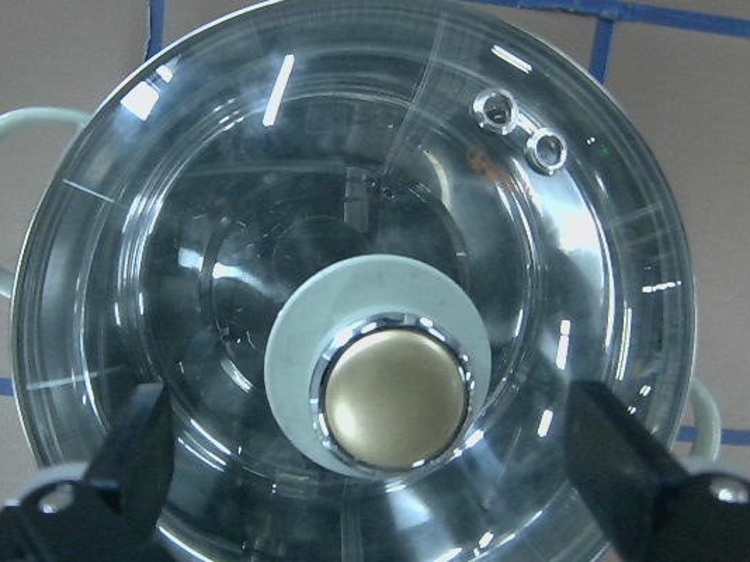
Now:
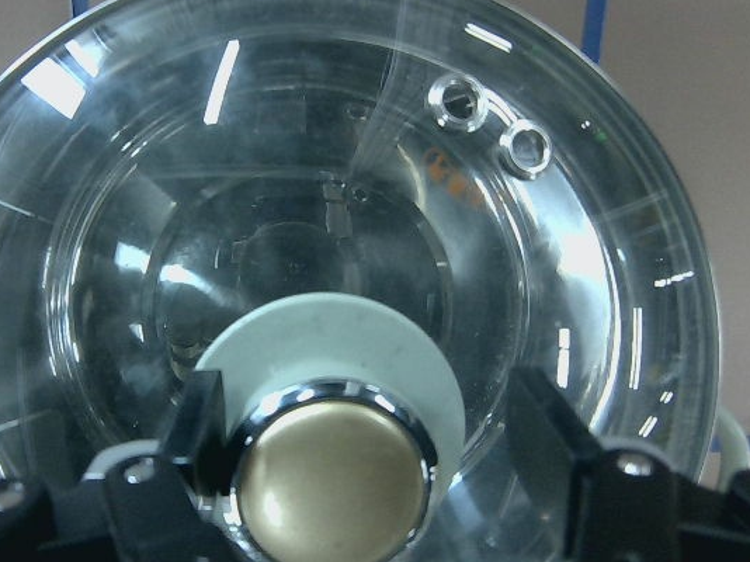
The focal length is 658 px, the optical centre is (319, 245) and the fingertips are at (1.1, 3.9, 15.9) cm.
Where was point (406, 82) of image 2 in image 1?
[436, 93]
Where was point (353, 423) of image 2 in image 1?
[411, 347]
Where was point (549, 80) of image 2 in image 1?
[566, 98]
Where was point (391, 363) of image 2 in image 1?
[437, 311]
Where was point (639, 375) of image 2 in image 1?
[625, 369]
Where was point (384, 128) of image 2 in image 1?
[413, 132]
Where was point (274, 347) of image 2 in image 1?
[345, 296]
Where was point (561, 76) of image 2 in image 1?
[575, 95]
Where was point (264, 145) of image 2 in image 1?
[311, 144]
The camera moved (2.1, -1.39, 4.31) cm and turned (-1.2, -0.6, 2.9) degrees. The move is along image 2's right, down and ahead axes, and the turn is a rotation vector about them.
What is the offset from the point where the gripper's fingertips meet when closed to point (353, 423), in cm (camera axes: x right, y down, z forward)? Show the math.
In image 1: (411, 347)
Lens distortion: small
Without the rotation = (411, 347) rotated by (1.2, 0.6, -2.9) degrees = (422, 328)
Disparity in y = 328 - 423 = -95 px
Pixels from centre = 328 - 245 = 83 px
Depth = (focal length * move down - pixels from centre * move ahead) / disparity = (658 * (-1.39) - 83 * 4.31) / (-95) = (-914.62 - 357.73) / (-95) = -1272.35 / (-95) = 13.4 cm
Right of the camera = (x - centre x) * depth / focal length = (353 - 319) * 13.4 / 658 = 0.7 cm
Down from the camera = (y - centre y) * depth / focal length = (423 - 245) * 13.4 / 658 = 3.6 cm
From the fingertips = (right, down, depth) - fingertips = (0.7, 3.6, 13.4) - (1.1, 3.9, 15.9) = (-0.4, -0.3, -2.5) cm
If I closed now, would that point be between the fingertips? yes
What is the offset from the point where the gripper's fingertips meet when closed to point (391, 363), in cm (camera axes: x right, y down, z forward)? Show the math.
In image 1: (437, 311)
Lens distortion: small
Without the rotation = (437, 311) rotated by (1.2, 0.6, -2.9) degrees = (447, 291)
Disparity in y = 291 - 363 = -72 px
Pixels from centre = 291 - 245 = 46 px
Depth = (focal length * move down - pixels from centre * move ahead) / disparity = (658 * (-1.39) - 46 * 4.31) / (-72) = (-914.62 - 198.26) / (-72) = -1112.88 / (-72) = 15.5 cm
Right of the camera = (x - centre x) * depth / focal length = (391 - 319) * 15.5 / 658 = 1.7 cm
Down from the camera = (y - centre y) * depth / focal length = (363 - 245) * 15.5 / 658 = 2.8 cm
From the fingertips = (right, down, depth) - fingertips = (1.7, 2.8, 15.5) - (1.1, 3.9, 15.9) = (0.6, -1.1, -0.4) cm
If I closed now, would that point be between the fingertips? maybe
